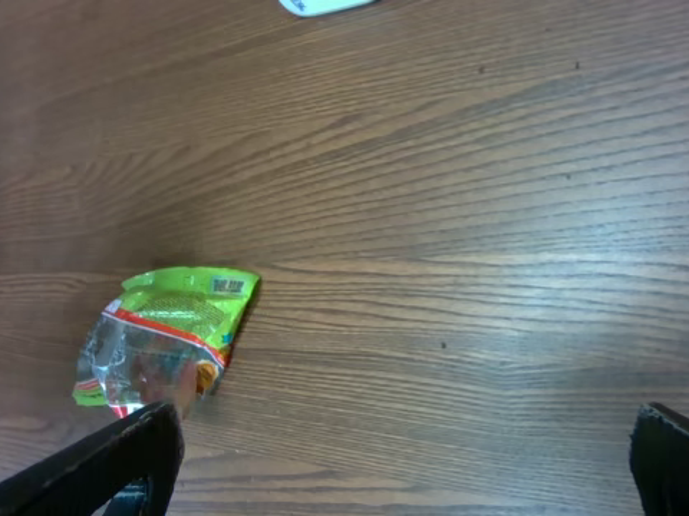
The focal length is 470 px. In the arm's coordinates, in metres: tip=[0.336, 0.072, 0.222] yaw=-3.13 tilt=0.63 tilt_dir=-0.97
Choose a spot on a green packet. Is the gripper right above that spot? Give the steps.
Green packet: pixel (157, 350)
Going straight down, the gripper lands at: (537, 337)
Error right in the picture ≈ -0.293 m
Error up in the picture ≈ -0.019 m
Picture right, in the arm's axes = (cos(yaw), sin(yaw)) = (cos(-3.13), sin(-3.13)) = (-1.000, -0.012)
Picture up, in the arm's axes = (-sin(yaw), cos(yaw)) = (0.012, -1.000)
Move = error right × picture right + error up × picture up = -0.293 × (-1.000, -0.012) + (-0.019) × (0.012, -1.000) = (0.293, 0.023) m
Goal = tip + move = (0.336, 0.072) + (0.293, 0.023) = (0.629, 0.095) m
Distance to move = √(0.293² + 0.023²) = 0.294 m
Lined up (within 0.02 m)? 0.294 ≥ 0.02, so no
